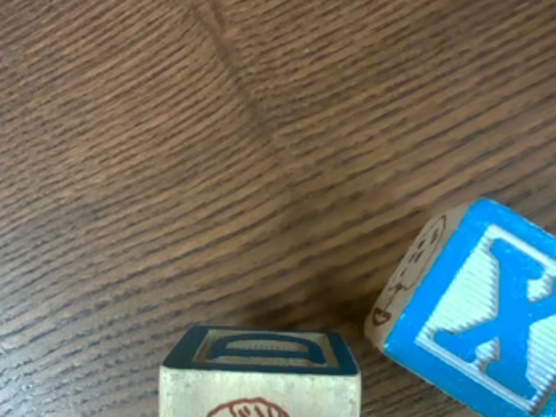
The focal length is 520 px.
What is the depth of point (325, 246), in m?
0.114
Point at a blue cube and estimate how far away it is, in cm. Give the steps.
Location: (502, 312)
Opposite edges: (449, 393), (549, 233)
Apparent size = sqrt((549 - 449)**2 + (393 - 233)**2) = 189 px
Real size ~ 2.9 cm
Depth = focal length * real size / apparent size = 520 * 2.9 / 189 = 8.0 cm
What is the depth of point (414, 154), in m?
0.111
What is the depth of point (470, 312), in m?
0.082
